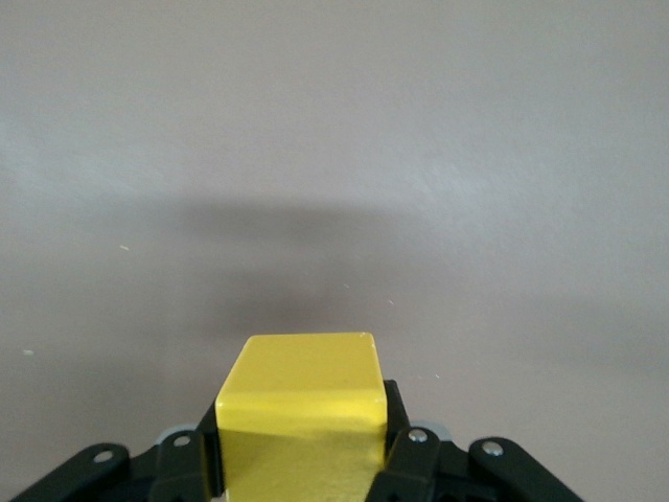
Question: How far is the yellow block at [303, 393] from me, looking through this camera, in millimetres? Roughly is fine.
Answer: 127 mm.

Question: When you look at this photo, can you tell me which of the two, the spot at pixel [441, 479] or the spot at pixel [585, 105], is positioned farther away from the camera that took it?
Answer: The spot at pixel [585, 105].

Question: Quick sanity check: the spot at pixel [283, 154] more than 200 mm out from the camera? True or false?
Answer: True.

